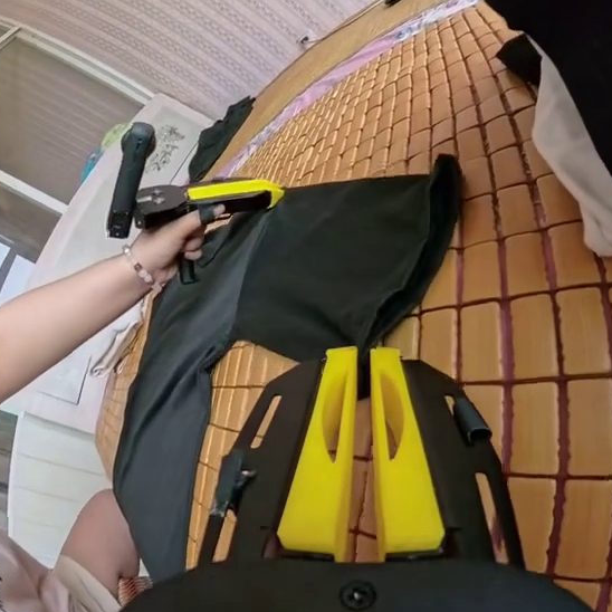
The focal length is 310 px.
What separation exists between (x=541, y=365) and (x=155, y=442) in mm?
484

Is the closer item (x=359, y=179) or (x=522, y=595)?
(x=522, y=595)

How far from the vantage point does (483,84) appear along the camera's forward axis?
0.714ft

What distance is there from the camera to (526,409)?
0.335 feet

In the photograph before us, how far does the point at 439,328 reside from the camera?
152 millimetres

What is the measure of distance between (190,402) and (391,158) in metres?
0.35

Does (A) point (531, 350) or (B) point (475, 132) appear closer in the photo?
(A) point (531, 350)

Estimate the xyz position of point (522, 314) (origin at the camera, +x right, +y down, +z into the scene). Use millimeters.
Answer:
(97, 1, 120)

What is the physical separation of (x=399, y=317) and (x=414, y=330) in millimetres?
13

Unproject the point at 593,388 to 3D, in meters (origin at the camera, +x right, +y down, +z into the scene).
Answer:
(0.110, 0.028, 0.084)

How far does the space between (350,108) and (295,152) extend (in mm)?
113

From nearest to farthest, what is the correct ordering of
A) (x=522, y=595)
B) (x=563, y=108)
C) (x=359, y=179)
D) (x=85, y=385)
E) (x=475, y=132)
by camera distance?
(x=522, y=595) < (x=563, y=108) < (x=475, y=132) < (x=359, y=179) < (x=85, y=385)

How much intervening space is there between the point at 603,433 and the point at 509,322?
65 millimetres

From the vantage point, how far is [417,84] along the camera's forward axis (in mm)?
308

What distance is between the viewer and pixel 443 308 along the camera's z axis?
0.511 feet

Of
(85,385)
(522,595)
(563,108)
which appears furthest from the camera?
(85,385)

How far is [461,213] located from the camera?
6.94 inches

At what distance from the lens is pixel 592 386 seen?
0.277 ft

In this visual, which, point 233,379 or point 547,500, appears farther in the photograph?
point 233,379

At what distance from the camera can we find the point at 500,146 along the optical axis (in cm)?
17.3

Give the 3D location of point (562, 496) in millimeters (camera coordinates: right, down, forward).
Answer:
(94, 69, 76)

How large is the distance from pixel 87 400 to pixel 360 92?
1556 mm

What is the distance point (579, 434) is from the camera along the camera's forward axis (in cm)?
8.1
